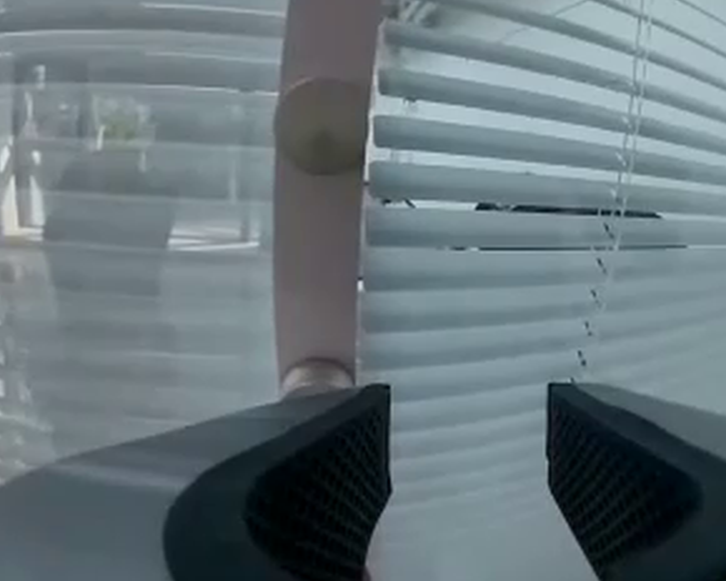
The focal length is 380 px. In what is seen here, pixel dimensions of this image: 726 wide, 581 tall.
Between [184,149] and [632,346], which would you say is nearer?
[184,149]

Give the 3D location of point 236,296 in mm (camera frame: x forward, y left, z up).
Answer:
(195, 63, -4)

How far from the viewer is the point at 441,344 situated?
0.221 meters

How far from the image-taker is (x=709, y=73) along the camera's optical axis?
16.9 centimetres

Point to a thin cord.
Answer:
[632,113]

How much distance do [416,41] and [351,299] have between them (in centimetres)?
12.7

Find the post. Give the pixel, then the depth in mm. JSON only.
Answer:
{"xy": [356, 16], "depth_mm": 107}

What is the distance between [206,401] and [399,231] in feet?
0.456

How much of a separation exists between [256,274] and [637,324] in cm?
25.8

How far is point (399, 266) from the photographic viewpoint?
200 millimetres

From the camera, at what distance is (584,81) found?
16.9cm

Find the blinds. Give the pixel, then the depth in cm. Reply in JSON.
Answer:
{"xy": [719, 191], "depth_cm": 20.7}

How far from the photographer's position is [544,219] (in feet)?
0.657

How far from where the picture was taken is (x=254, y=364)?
0.207 meters

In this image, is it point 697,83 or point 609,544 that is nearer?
point 609,544

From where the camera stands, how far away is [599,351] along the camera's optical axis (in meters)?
0.238

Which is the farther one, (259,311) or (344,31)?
(259,311)

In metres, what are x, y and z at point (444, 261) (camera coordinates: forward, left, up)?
(0.203, -0.044, 0.015)

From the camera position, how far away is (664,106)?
0.583 ft

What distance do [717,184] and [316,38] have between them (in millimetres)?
309
